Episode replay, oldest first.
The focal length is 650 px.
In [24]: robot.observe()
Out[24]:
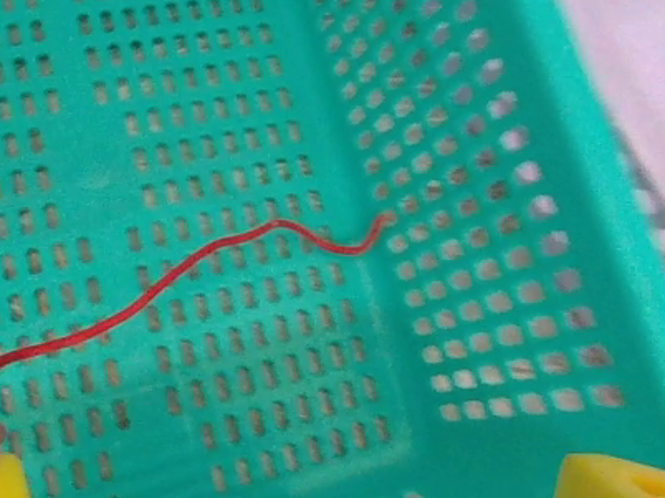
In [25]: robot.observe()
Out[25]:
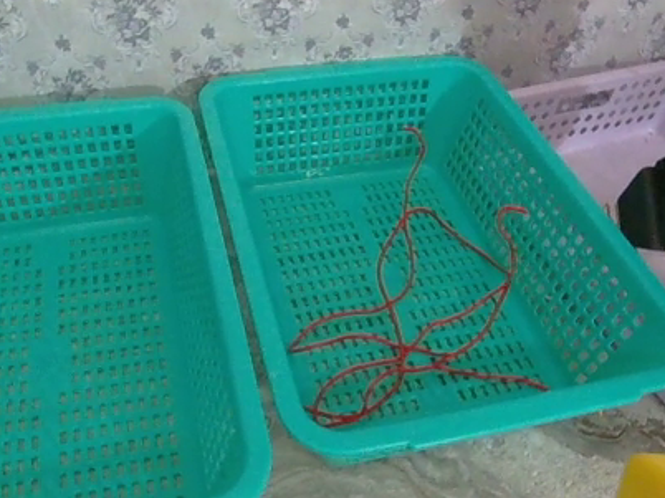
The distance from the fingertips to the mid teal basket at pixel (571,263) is 43.4 centimeters.
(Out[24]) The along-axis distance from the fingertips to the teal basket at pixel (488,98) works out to 12.3 centimeters.
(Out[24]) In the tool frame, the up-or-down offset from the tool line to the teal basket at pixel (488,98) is 2.9 centimeters up.
